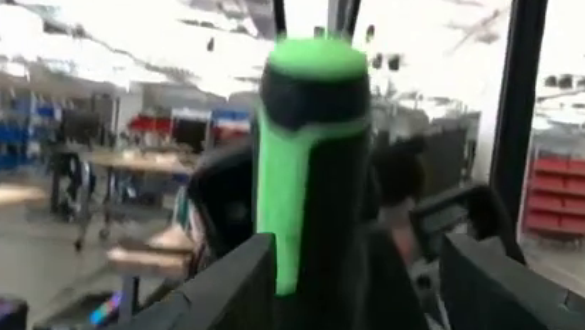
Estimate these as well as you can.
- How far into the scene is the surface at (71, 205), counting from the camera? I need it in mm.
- About 5153 mm
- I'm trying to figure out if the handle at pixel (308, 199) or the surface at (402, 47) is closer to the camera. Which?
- The handle at pixel (308, 199)
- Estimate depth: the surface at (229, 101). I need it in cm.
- About 530.7 cm
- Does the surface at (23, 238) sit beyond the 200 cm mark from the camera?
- Yep
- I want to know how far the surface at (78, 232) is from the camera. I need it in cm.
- About 498.0 cm
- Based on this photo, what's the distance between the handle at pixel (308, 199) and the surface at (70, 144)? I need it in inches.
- About 217.9 in
